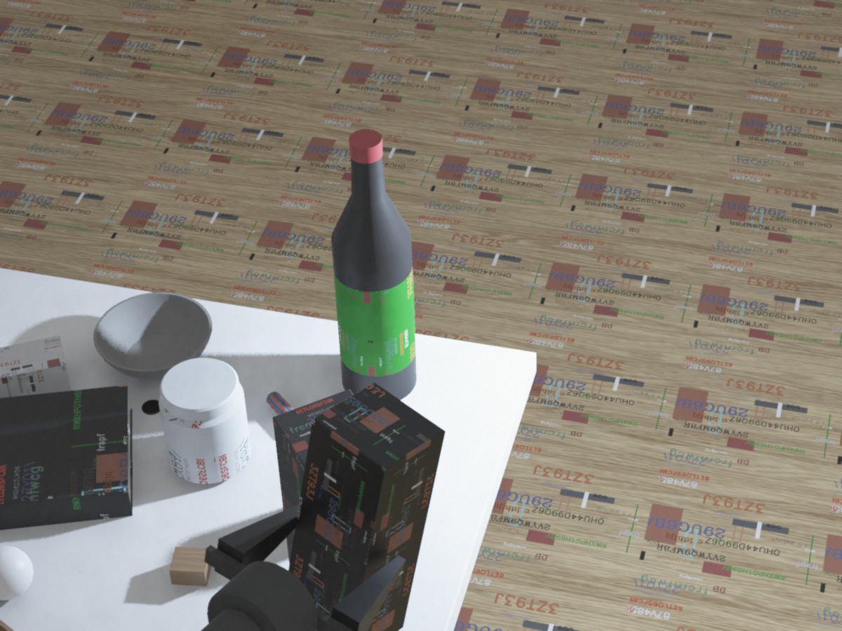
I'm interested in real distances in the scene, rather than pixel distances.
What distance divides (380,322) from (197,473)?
226 mm

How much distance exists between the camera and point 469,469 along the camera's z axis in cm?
176.4

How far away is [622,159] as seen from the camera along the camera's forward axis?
3.255 metres

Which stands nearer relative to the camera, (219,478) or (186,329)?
(219,478)

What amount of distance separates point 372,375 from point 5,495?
0.369 meters

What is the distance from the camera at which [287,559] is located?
168.5 centimetres

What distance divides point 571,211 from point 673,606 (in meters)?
0.875

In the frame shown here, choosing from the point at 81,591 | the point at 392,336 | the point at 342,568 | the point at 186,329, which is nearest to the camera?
the point at 342,568

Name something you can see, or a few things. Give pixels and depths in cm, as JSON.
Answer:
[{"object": "box", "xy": [365, 500], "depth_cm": 125.1}, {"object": "bowl", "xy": [152, 334], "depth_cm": 191.5}]

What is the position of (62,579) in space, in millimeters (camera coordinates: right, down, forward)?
(-327, 241, 1674)

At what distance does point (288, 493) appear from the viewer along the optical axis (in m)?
1.554

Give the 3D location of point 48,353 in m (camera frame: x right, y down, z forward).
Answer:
(-0.375, 0.039, 1.847)

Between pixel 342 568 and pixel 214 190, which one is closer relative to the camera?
pixel 342 568

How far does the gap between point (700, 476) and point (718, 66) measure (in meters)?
1.072

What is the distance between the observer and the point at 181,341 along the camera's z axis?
190.7 cm

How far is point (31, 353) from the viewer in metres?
1.849

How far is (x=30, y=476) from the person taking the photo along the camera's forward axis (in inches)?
67.94

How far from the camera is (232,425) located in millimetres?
1718
